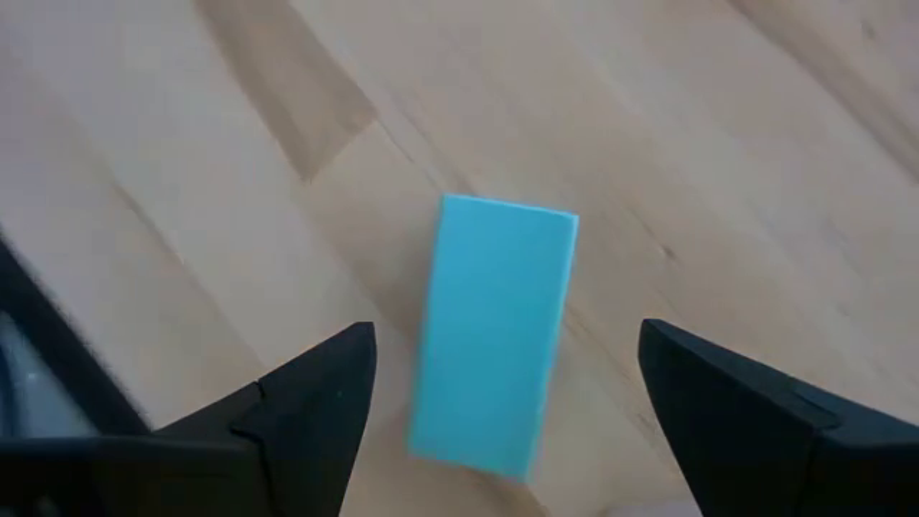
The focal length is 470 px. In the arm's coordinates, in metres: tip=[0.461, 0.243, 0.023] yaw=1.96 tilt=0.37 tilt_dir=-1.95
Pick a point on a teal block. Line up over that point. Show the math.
Teal block: pixel (491, 331)
Where the gripper would land: (513, 338)
Error right in the image ≈ -0.003 m
Error up in the image ≈ 0.003 m
Image right, in the arm's axes = (cos(yaw), sin(yaw)) = (cos(1.96), sin(1.96)) = (-0.379, 0.925)
Image up, in the arm's axes = (-sin(yaw), cos(yaw)) = (-0.925, -0.379)
Move = error right * image right + error up * image up = -0.003 * (-0.379, 0.925) + 0.003 * (-0.925, -0.379) = (-0.002, -0.004) m
Goal = tip + move = (0.461, 0.243) + (-0.002, -0.004) = (0.459, 0.239) m
Length of the move = sqrt((-0.002)^2 + (-0.004)^2) = 0.004 m
Lined up already (within 0.02 m)? 0.004 < 0.02, so yes
